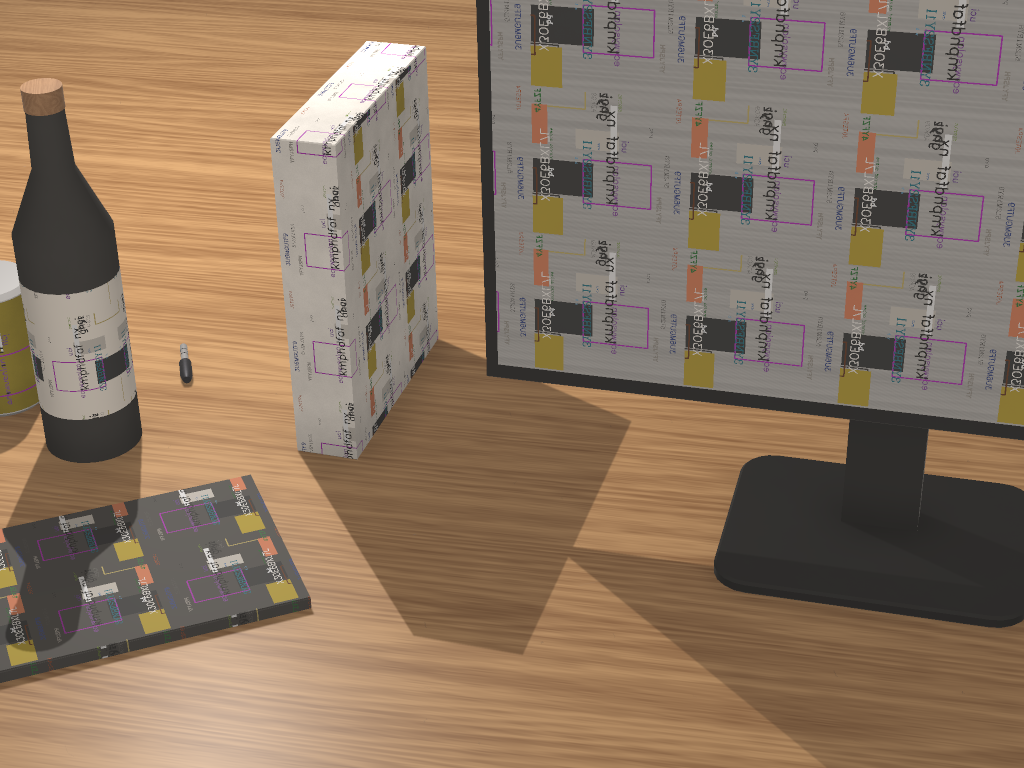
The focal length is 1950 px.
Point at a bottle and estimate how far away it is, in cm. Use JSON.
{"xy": [72, 295], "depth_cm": 145.7}
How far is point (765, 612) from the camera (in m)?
1.354
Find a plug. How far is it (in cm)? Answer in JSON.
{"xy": [185, 364], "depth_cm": 164.1}
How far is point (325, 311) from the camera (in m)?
1.466
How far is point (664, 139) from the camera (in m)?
1.300
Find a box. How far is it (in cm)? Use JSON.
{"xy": [357, 245], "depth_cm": 146.3}
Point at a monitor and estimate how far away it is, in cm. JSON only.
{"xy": [780, 260], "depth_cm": 132.3}
